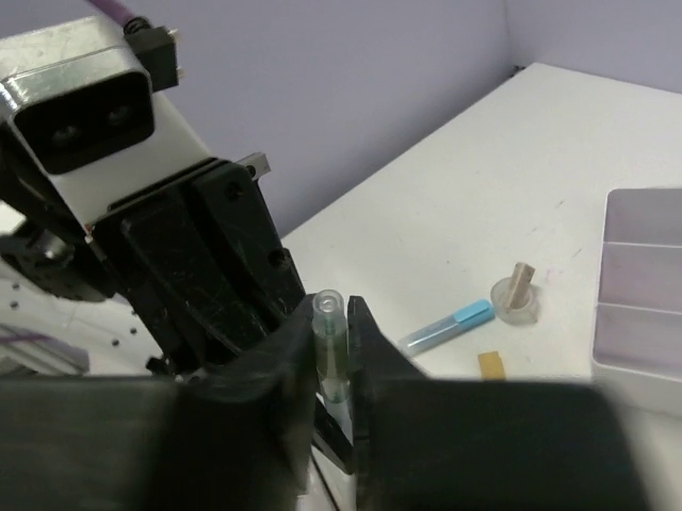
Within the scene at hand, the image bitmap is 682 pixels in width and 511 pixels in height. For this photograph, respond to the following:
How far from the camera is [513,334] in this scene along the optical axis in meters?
0.462

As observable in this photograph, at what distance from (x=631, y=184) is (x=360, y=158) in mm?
442

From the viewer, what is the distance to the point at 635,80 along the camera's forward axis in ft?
2.105

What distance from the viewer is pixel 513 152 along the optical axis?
657mm

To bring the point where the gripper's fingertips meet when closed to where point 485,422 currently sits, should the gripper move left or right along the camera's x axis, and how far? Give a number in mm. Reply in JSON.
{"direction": "right", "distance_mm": 16}

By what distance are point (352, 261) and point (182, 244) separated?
0.486 meters

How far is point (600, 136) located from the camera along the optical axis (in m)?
0.605

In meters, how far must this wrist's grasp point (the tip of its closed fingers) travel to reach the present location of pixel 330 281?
0.478

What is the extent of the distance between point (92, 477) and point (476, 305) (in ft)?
1.593

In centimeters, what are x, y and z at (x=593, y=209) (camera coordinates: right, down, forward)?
(30.9, -5.5, 52.9)

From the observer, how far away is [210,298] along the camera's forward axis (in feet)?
0.521

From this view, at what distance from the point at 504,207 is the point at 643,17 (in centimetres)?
32.5

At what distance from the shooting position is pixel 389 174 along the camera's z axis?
746 millimetres

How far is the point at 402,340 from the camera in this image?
0.504 meters

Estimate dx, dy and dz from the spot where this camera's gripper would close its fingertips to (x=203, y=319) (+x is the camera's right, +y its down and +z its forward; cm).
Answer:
(-5.0, 0.6, 0.8)

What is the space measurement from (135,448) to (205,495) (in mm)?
21

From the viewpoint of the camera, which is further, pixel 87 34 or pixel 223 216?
pixel 223 216

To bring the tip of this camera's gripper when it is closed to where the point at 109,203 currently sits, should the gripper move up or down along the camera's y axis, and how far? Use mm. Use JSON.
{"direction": "up", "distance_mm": 38}

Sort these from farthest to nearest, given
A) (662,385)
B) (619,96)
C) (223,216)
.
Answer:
(619,96) > (662,385) > (223,216)

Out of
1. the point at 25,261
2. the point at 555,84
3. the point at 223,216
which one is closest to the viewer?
the point at 223,216

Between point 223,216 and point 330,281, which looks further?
point 330,281

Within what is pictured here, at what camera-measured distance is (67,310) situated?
40.7cm

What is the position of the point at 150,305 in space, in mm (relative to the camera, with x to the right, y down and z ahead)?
(-81, 21, 168)

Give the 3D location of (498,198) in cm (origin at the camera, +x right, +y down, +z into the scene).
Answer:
(21.4, -7.8, 60.4)

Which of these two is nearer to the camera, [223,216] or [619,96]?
[223,216]

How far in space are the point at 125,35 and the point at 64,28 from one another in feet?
0.055

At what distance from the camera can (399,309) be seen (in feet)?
1.789
